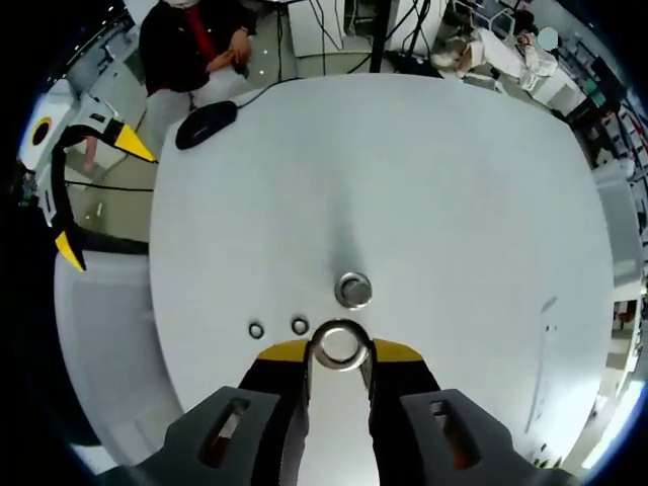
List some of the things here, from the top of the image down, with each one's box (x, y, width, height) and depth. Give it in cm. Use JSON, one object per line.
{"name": "black computer mouse", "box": [175, 101, 63, 49], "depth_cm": 23.3}
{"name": "silver metal cylinder", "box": [334, 272, 39, 38], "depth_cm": 15.1}

